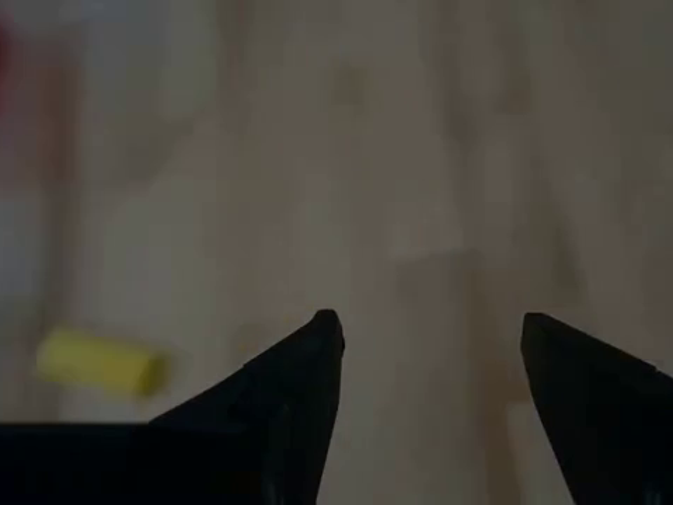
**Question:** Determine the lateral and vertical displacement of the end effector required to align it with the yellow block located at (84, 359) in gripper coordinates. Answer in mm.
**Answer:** left by 191 and down by 88

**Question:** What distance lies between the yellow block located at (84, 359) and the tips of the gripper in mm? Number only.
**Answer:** 244

